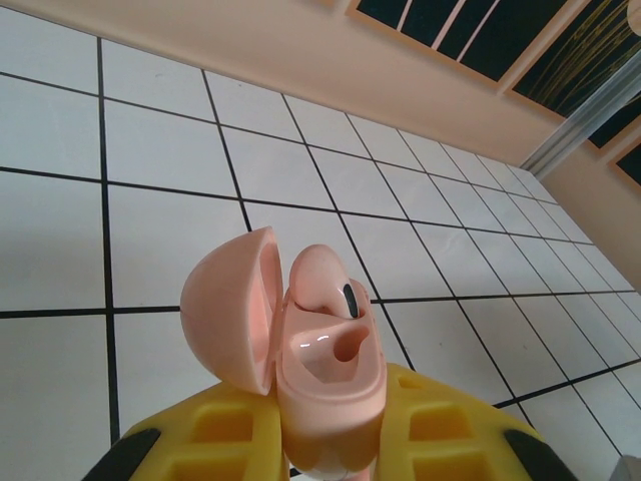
Query: Guess how far the empty well @ x=347, y=350 is from the lens.
A: 8.5 cm B: 1.3 cm C: 2.5 cm D: 4.6 cm
Result: A
Query: Guess how far the lid @ x=233, y=311 is from the lens.
A: 43.7 cm B: 12.9 cm C: 7.0 cm D: 23.8 cm
Result: C
Query: Guess how far the charging case @ x=330, y=381 is from the lens.
A: 7.6 cm B: 4.5 cm
Result: A
Query: Guess how far pixel x=240, y=121 is from the lens.
A: 40.0 cm B: 70.1 cm C: 22.8 cm
Result: A
Query: Guess how far pixel x=187, y=73 is from the lens.
A: 73.7 cm B: 22.8 cm C: 12.6 cm D: 41.0 cm
Result: D
Query: Guess how far pixel x=520, y=35 is from the lens.
A: 14.4 cm B: 59.5 cm C: 29.3 cm
Result: B
Query: Estimate the distance from the camera to pixel x=249, y=423.
A: 10.7 cm B: 7.0 cm
Result: B
